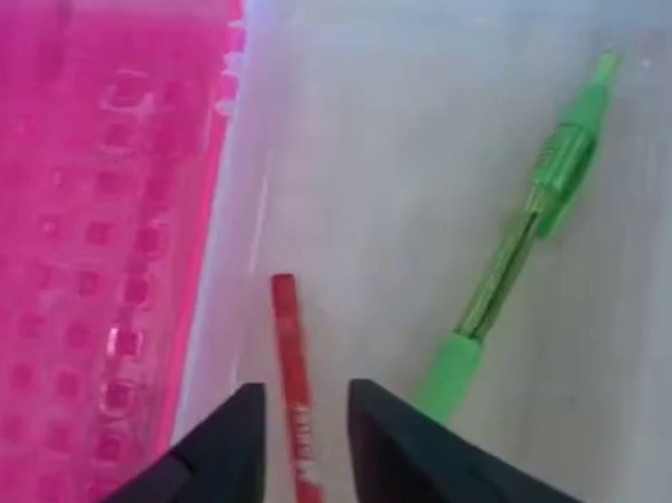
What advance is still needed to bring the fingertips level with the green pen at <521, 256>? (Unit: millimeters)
63 millimeters
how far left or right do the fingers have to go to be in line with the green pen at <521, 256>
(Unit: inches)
2.6 inches to the right
